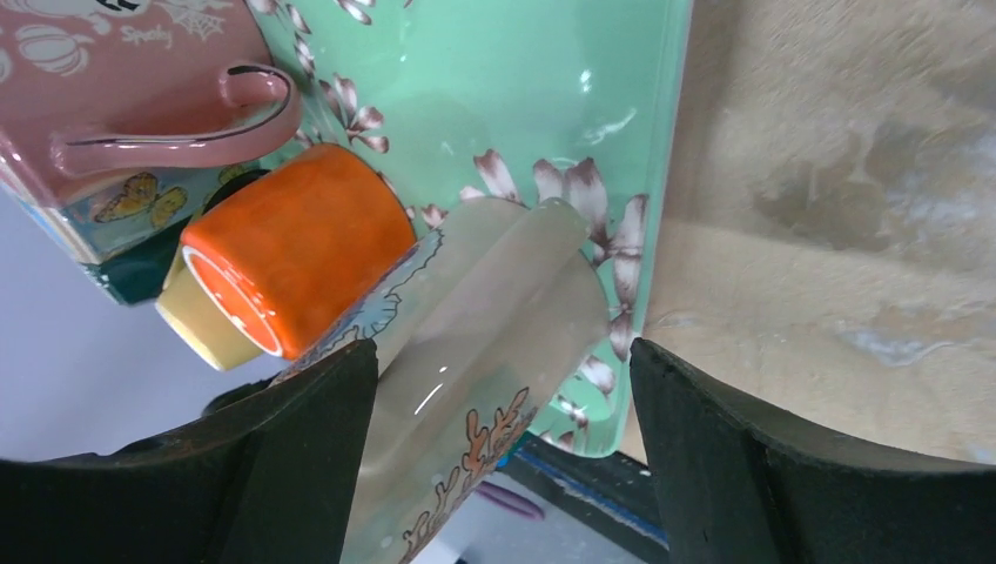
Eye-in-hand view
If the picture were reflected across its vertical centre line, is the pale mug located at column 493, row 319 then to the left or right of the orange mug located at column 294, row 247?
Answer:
left
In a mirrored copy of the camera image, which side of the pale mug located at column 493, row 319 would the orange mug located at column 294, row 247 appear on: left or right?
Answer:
right
